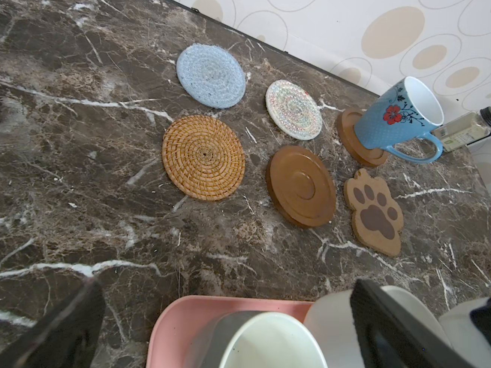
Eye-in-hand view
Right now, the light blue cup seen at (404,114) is thirty-nine centimetres from the gripper tips.
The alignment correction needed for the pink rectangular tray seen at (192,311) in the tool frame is three centimetres left and fourteen centimetres down.
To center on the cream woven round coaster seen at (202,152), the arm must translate left.
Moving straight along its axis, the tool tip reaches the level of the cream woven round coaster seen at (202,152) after twenty-one centimetres.
